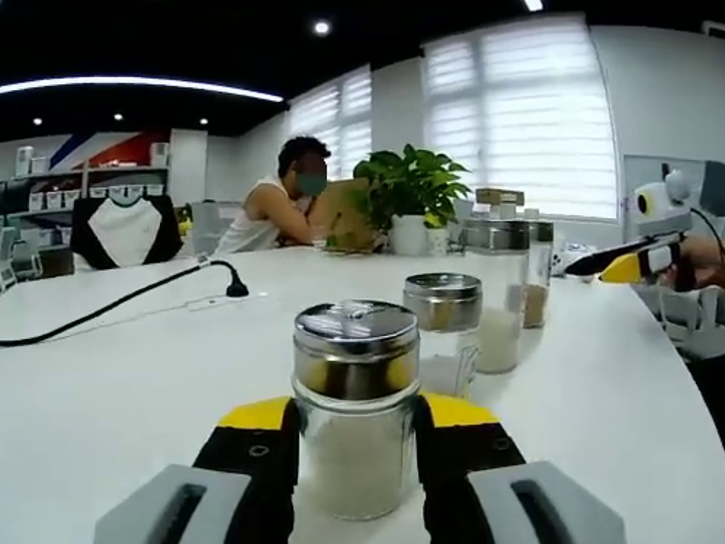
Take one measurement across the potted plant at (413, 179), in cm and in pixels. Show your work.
Physical size ~ 30.8 cm
Opposite edges: (375, 229), (434, 153)
Size in the image = sqrt((434 - 375)**2 + (229 - 153)**2) = 96 px
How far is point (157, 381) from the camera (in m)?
0.195
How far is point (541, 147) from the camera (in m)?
1.924
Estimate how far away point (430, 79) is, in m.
2.460
